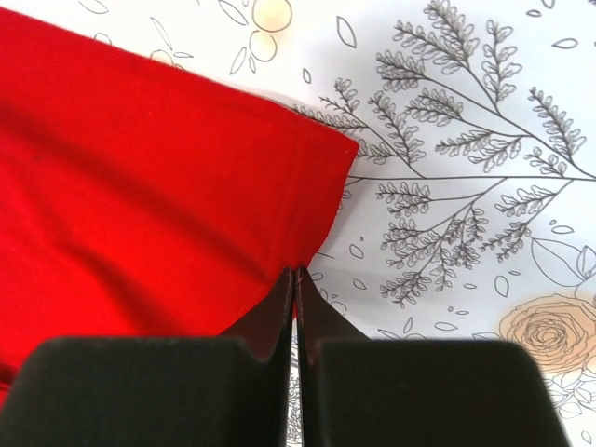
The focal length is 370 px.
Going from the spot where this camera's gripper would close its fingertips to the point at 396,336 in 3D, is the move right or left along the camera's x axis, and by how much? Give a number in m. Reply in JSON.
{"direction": "right", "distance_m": 0.043}

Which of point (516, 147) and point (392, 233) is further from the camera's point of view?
point (392, 233)

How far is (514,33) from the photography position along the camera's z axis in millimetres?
104

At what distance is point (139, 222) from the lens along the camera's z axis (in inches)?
6.03

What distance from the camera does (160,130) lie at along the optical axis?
13.6cm

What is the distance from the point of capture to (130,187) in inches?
5.81

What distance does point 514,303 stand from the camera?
140 mm

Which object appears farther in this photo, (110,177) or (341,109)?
(110,177)

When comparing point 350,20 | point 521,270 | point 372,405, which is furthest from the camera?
point 521,270

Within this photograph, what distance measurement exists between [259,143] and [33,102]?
92 millimetres

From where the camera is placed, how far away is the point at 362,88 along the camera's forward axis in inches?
4.64

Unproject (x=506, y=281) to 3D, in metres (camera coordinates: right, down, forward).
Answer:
(0.078, 0.020, 0.137)

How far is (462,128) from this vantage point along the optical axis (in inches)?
4.62

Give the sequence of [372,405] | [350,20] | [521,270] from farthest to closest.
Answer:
[521,270] → [350,20] → [372,405]

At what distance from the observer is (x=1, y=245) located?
0.174 m

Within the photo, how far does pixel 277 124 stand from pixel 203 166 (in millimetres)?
33

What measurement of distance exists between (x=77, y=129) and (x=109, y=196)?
0.028m

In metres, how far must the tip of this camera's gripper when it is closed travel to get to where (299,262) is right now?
0.006

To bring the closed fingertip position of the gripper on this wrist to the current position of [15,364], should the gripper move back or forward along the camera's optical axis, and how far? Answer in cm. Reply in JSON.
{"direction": "forward", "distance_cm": 6.4}

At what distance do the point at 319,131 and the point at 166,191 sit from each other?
0.216ft

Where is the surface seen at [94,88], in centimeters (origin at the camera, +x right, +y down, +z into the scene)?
(-7.5, -5.2, 13.4)

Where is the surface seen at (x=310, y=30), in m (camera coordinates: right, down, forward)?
(0.004, -0.062, 0.114)

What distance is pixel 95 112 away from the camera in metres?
0.138

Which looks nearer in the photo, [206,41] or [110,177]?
[206,41]

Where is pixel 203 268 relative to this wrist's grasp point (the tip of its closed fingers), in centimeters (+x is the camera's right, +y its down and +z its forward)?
(-3.9, -0.2, 0.7)

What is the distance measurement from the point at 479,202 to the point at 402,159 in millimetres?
31

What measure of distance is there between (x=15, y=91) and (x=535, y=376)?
182 millimetres
